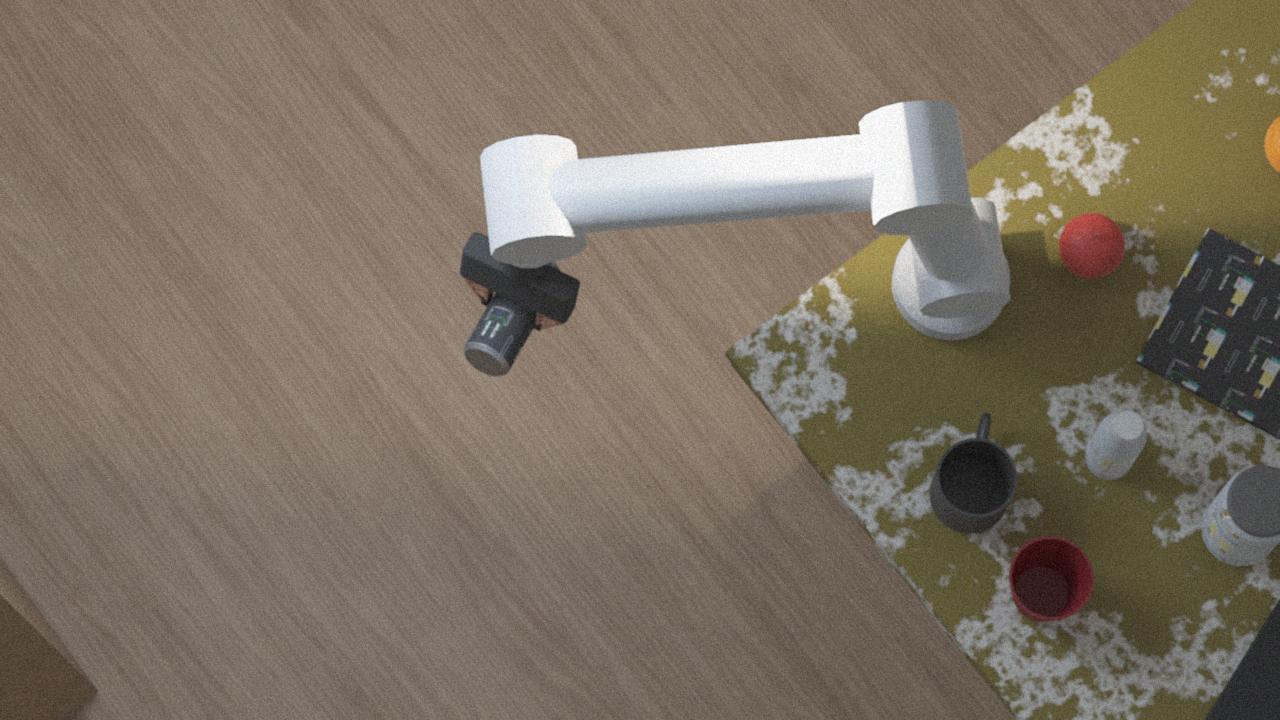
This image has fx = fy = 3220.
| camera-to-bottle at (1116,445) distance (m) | 3.28 |
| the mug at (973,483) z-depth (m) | 3.39 |
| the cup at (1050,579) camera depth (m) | 3.36 |
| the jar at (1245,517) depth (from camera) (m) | 3.23 |
